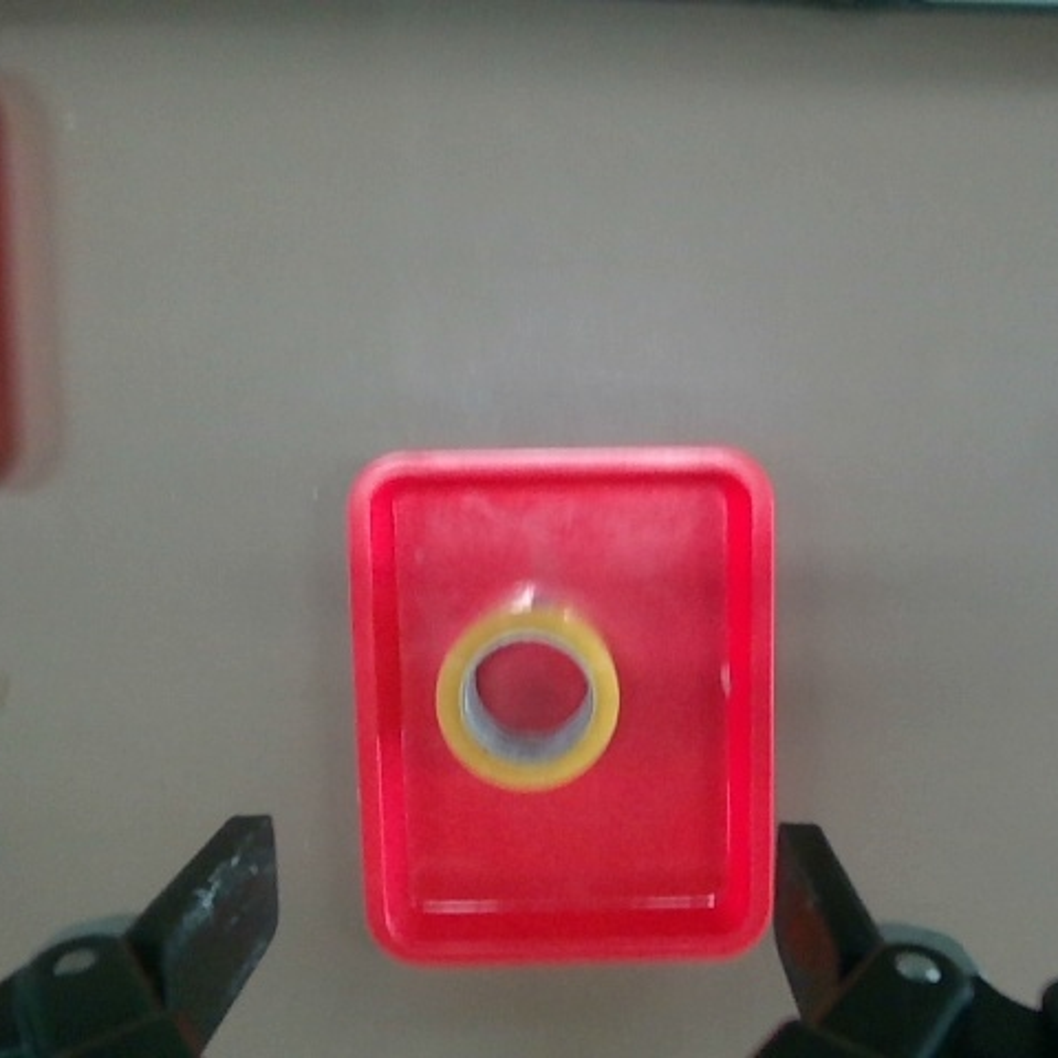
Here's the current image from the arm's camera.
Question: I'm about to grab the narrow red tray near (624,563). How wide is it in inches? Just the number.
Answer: 10.4

